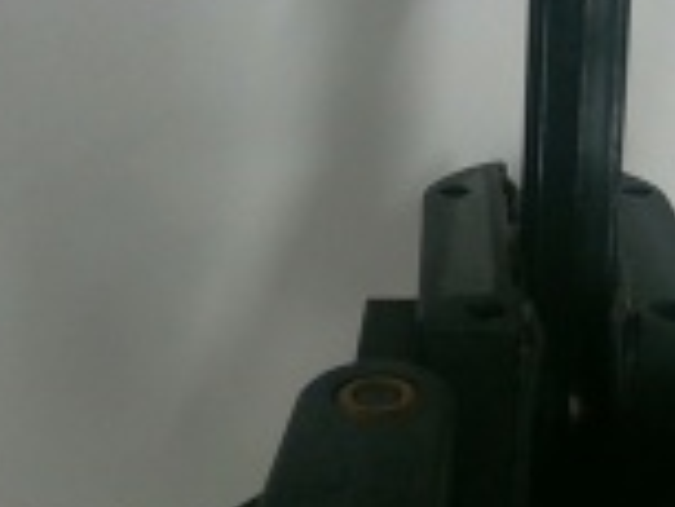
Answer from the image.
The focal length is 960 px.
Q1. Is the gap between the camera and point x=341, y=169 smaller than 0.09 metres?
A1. No.

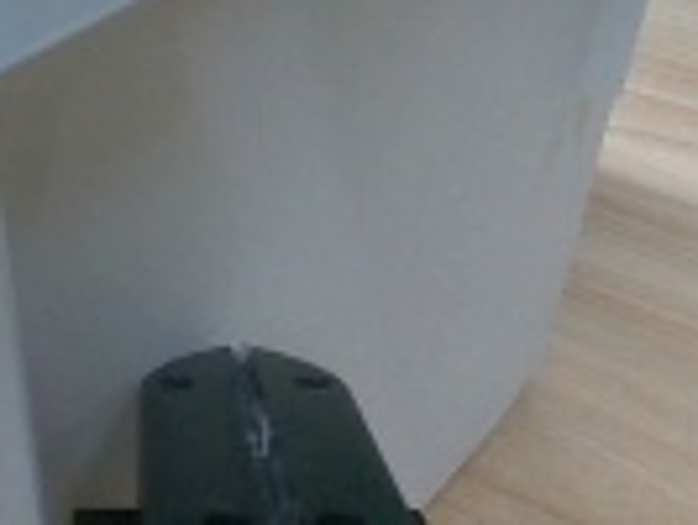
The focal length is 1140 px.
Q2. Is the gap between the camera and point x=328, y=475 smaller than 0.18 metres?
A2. Yes.

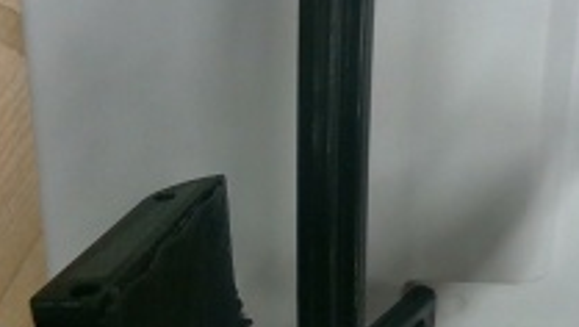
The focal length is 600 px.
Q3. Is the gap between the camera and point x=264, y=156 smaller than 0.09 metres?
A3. No.

